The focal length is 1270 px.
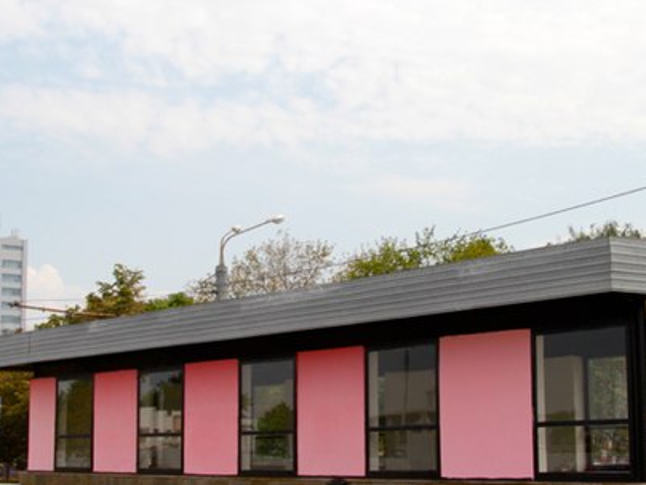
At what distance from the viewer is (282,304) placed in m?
19.2

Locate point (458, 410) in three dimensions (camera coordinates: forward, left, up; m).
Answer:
(17.02, -1.83, -2.27)

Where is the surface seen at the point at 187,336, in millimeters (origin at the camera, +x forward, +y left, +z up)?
(21139, 2245, -1573)

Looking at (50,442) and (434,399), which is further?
(50,442)

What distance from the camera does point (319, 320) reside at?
1847 cm

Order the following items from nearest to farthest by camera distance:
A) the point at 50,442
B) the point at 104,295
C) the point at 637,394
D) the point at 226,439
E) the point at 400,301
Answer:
the point at 637,394, the point at 400,301, the point at 226,439, the point at 50,442, the point at 104,295

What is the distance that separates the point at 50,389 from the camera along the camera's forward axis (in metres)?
26.0

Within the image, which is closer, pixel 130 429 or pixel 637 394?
pixel 637 394

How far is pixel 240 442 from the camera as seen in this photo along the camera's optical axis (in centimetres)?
2082

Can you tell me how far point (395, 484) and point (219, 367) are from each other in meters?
4.92

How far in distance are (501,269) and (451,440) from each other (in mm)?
2733

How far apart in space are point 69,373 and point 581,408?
1290cm

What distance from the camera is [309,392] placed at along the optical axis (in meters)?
19.5

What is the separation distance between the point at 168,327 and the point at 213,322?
51.3 inches

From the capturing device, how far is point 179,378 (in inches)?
882

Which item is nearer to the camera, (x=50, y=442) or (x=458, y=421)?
(x=458, y=421)

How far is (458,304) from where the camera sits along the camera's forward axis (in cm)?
1631

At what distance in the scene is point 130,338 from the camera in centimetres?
2257

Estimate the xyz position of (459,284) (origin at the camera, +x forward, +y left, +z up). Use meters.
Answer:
(16.34, -1.77, -0.54)

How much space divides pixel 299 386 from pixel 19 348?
336 inches

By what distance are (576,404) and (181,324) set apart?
7946mm

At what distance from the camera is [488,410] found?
16.6 metres

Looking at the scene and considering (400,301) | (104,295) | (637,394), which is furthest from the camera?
(104,295)
